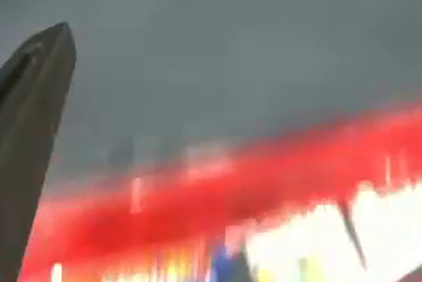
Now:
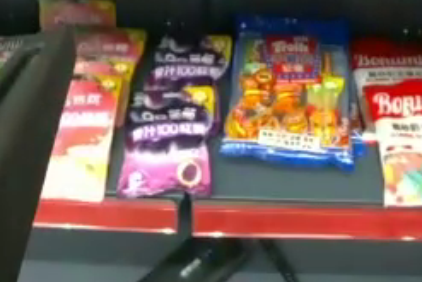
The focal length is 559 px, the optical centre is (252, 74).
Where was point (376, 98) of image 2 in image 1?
hidden
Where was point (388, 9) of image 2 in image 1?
hidden
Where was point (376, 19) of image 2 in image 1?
hidden
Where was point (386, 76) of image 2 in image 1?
hidden
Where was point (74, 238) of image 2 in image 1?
out of view
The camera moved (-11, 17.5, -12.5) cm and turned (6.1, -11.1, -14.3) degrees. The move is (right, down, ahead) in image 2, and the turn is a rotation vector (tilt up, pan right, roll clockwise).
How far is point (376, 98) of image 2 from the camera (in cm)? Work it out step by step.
Match in image 1: hidden, so can't triangulate
Estimated depth ≈ 71.2 cm
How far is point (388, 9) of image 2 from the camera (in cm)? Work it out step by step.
Match in image 1: hidden, so can't triangulate
Estimated depth ≈ 82.1 cm
